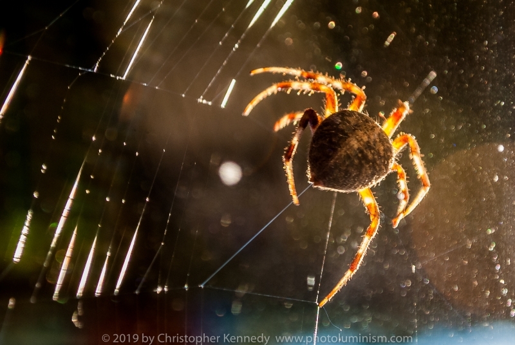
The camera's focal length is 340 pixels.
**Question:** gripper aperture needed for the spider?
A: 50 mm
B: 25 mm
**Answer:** B: 25 mm

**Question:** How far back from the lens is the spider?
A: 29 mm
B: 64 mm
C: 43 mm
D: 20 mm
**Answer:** C: 43 mm

